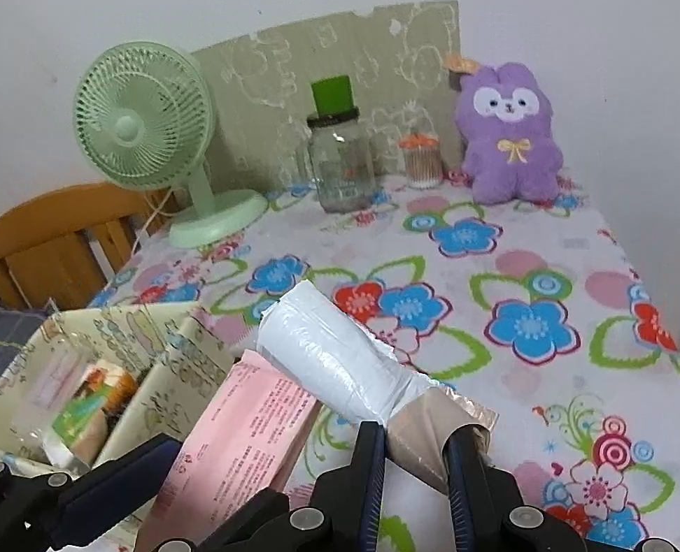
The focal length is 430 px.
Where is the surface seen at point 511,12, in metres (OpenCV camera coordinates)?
(0.229, -0.401, 0.516)

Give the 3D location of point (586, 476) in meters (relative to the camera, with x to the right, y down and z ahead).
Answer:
(0.147, 0.120, 0.209)

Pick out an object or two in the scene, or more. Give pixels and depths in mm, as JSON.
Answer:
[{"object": "packet", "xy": [240, 441], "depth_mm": 133}]

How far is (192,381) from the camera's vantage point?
264 mm

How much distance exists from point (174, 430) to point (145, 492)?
0.128 m

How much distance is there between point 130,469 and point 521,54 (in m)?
0.674

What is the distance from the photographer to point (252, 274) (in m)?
0.511

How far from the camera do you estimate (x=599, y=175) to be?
61.3 cm

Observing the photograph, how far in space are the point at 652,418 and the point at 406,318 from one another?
222 mm

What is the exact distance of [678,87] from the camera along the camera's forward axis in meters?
0.488

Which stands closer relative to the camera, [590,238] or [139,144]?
[590,238]

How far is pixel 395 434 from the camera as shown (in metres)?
0.114

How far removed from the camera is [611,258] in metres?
0.390

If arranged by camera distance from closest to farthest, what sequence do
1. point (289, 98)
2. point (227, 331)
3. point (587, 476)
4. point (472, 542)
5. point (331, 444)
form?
1. point (472, 542)
2. point (587, 476)
3. point (331, 444)
4. point (227, 331)
5. point (289, 98)

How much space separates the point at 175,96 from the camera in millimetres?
480

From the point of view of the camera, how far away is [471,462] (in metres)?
0.090

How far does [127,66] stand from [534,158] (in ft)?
1.753

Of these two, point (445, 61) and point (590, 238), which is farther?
point (445, 61)
